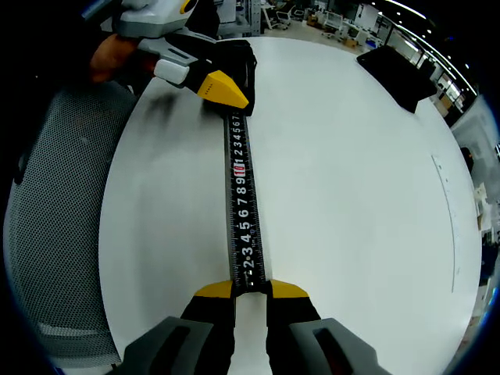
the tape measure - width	23 mm.
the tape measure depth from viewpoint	119 mm.
